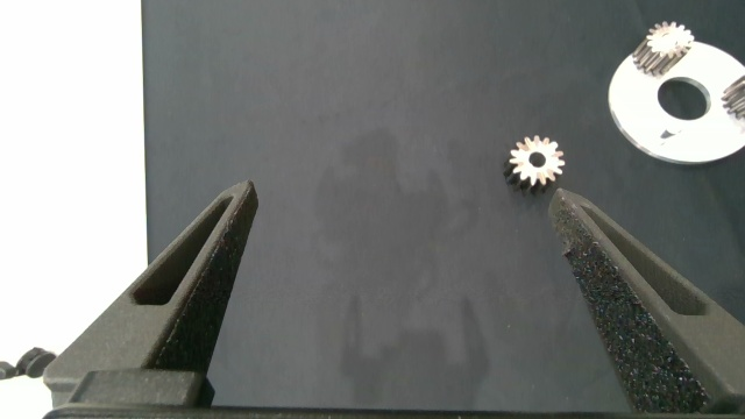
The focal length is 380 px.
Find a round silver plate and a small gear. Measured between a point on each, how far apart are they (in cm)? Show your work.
Round silver plate: at (700, 140), depth: about 36.9 cm
Small gear: at (533, 164), depth: about 37.2 cm
Offset across the image: about 16.6 cm
Depth offset = 37.2 - 36.9 = 0.3 cm
Total distance = sqrt(offset across the image^2 + depth offset^2) = sqrt(16.6^2 + 0.3^2) = 16.6 cm
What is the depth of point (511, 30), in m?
0.432
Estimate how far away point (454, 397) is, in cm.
33.9
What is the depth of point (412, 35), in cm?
44.4
